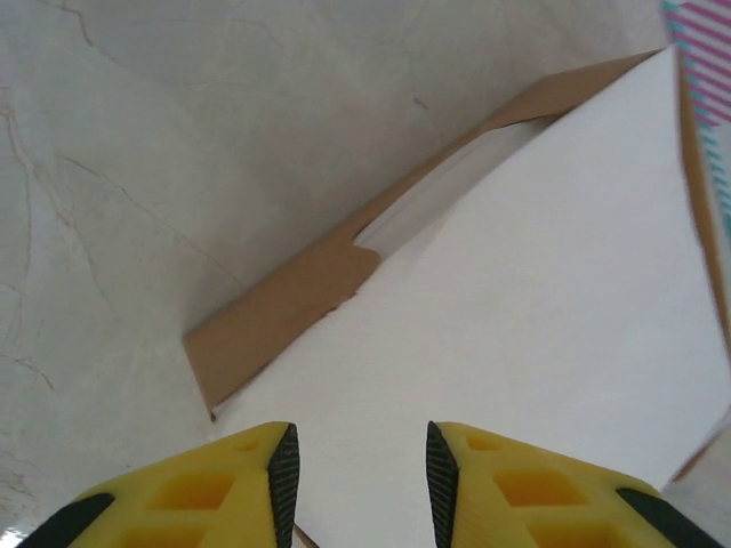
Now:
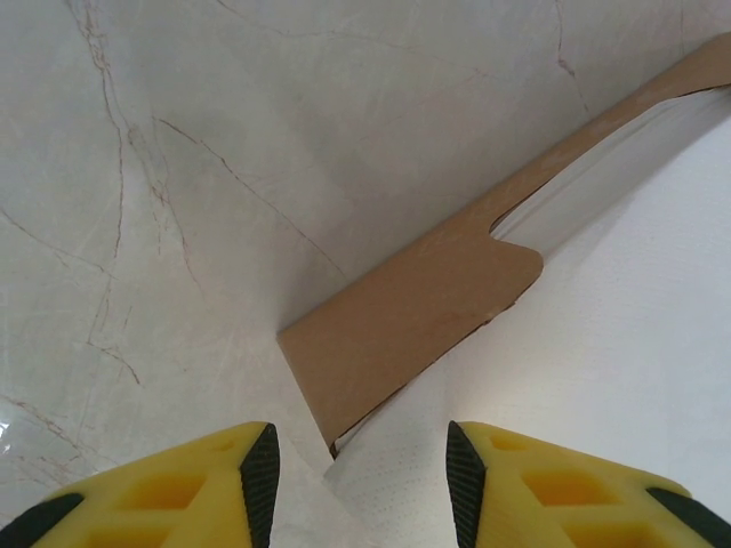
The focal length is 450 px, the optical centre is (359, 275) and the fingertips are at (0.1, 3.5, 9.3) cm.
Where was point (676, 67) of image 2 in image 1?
[514, 101]
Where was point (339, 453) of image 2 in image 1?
[218, 418]
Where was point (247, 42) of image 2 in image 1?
[139, 91]
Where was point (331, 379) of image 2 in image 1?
[218, 365]
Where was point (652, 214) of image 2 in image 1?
[472, 218]
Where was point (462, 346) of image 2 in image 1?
[315, 329]
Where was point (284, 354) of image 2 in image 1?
[187, 354]
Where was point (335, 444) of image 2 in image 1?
[213, 412]
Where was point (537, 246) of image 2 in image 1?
[381, 248]
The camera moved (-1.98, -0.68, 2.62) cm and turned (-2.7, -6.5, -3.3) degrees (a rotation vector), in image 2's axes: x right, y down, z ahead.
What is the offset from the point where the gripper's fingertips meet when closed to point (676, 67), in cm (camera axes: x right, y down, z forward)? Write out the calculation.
Match in image 1: (514, 101)
Lens distortion: small
With the camera's turn undone = (514, 101) rotated by (2.7, 6.5, 3.3) degrees = (589, 78)
Disparity in x = 589 - 676 = -87 px
Pixels from centre = 589 - 359 = 230 px
Depth = (focal length * move right - pixels from centre * move ahead) / disparity = (450 * (-1.98) - 230 * 2.62) / (-87) = (-891 - 602.6) / (-87) = -1493.6 / (-87) = 17.2 cm
Right of the camera ~ 12.3 cm
Down from the camera ~ -8.0 cm
Offset = (right, down, depth) - fingertips = (12.3, -8.0, 17.2) - (0.1, 3.5, 9.3) = (12.2, -11.5, 7.9) cm
Would the fingertips close on that exact spot? no
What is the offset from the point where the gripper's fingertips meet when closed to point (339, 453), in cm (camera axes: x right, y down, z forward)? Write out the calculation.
Match in image 1: (218, 418)
Lens distortion: small
With the camera's turn undone = (218, 418) rotated by (2.7, 6.5, 3.3) degrees = (267, 385)
Disparity in x = 267 - 339 = -72 px
Pixels from centre = 267 - 359 = -92 px
Depth = (focal length * move right - pixels from centre * move ahead) / disparity = (450 * (-1.98) - (-92) * 2.62) / (-72) = (-891 - (-241.04)) / (-72) = -649.96 / (-72) = 9.0 cm
Right of the camera = (x - centre x) * depth / focal length = (339 - 359) * 9.0 / 450 = -0.4 cm
Down from the camera = (y - centre y) * depth / focal length = (453 - 275) * 9.0 / 450 = 3.6 cm
Offset = (right, down, depth) - fingertips = (-0.4, 3.6, 9.0) - (0.1, 3.5, 9.3) = (-0.5, 0.1, -0.3) cm
Would the fingertips close on that exact spot? yes
